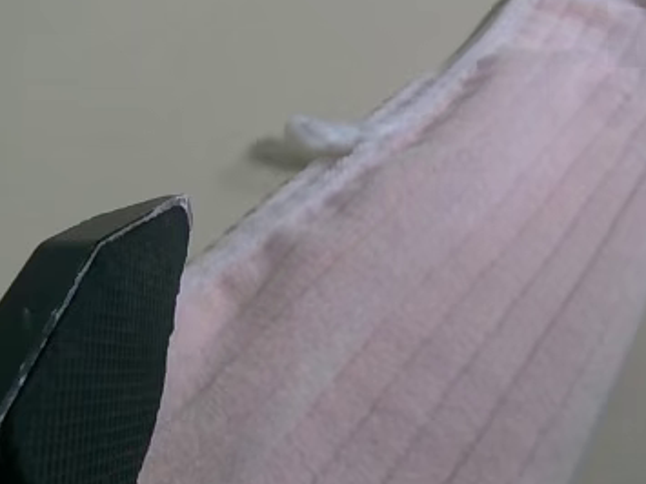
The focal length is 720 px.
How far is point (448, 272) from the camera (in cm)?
22.1
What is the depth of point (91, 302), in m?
0.072
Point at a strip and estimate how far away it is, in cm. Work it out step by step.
Pixel: (484, 266)
Edges: (245, 216), (613, 379)
Size in the image = sqrt((613 - 245)**2 + (379 - 216)**2) = 402 px
Actual size ~ 12.0 cm
Distance = focal length * actual size / size in the image = 720 * 12.0 / 402 = 21.5 cm
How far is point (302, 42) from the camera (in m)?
0.310
